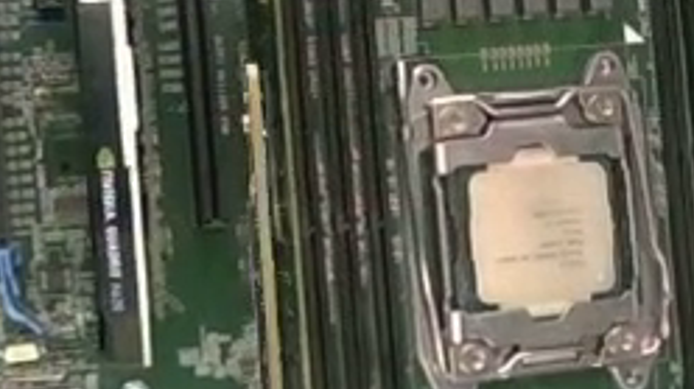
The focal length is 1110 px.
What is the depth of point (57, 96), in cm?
31.3
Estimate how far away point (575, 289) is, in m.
0.322
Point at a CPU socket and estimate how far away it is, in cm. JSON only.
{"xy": [535, 233], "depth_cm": 32.1}
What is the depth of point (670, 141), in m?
0.333
